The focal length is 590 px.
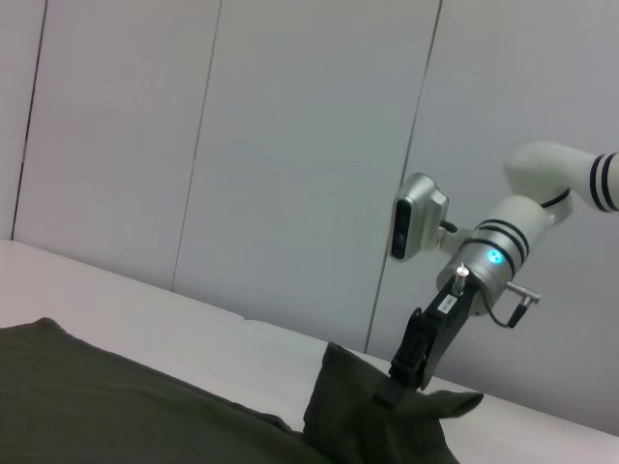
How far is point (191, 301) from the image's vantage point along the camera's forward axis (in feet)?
3.36

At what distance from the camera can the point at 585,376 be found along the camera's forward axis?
0.84 m

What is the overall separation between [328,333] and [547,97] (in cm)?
48.7

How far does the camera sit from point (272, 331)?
0.94m

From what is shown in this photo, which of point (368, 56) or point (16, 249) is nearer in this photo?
point (368, 56)

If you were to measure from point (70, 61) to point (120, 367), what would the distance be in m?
0.72

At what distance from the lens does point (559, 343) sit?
0.85 m

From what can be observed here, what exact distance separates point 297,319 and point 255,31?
0.49 meters

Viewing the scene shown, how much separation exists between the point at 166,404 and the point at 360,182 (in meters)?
0.49

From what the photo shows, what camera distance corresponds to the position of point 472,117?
88.0 centimetres

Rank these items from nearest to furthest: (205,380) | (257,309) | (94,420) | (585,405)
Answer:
(94,420), (205,380), (585,405), (257,309)

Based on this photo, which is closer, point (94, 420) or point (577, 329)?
point (94, 420)

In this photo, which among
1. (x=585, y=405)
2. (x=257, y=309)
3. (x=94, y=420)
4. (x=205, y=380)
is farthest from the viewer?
(x=257, y=309)

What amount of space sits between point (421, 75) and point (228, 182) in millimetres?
366

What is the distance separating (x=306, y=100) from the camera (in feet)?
3.19

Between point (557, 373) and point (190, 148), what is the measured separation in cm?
69.7

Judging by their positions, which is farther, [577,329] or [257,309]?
[257,309]

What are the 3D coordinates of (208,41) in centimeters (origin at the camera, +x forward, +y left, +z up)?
(103.5, 16.5, 34.1)

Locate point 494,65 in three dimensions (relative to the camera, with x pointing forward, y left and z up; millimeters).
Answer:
(868, -280, 250)

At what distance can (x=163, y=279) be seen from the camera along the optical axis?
1.08 metres

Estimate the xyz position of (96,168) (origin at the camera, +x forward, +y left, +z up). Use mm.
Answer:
(1125, 392, 128)

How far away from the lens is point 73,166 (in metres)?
1.14

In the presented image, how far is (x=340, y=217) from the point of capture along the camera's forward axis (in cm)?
95.6
